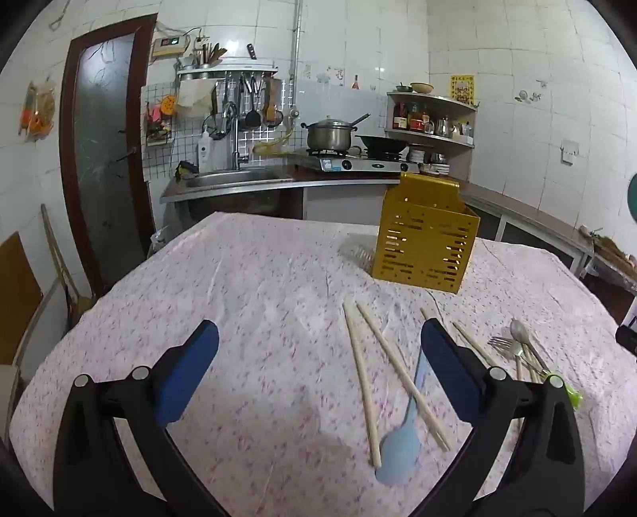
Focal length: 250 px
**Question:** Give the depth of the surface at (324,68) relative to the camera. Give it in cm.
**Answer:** 133.9 cm

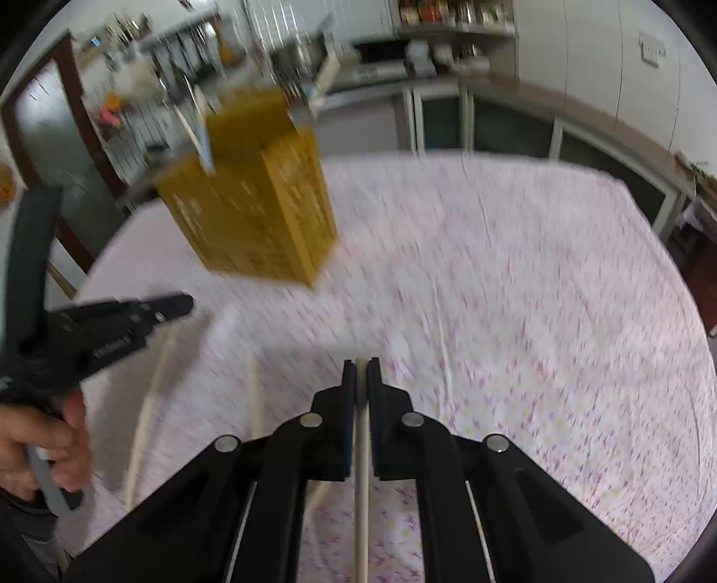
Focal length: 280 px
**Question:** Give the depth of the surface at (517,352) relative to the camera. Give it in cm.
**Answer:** 18.2 cm

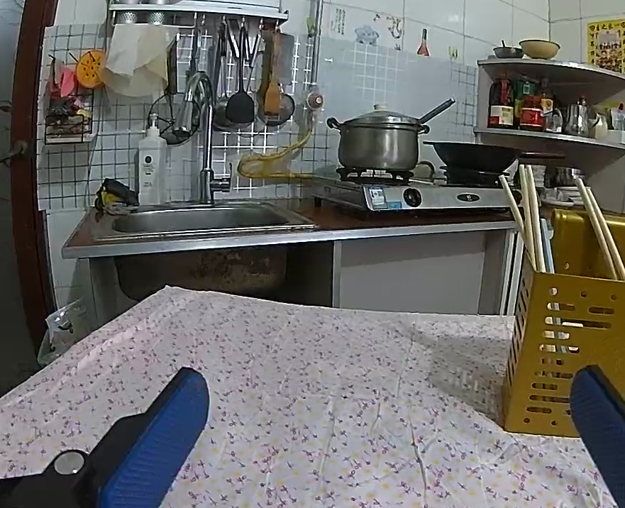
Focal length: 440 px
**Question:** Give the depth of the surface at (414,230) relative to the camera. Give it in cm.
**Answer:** 107.9 cm

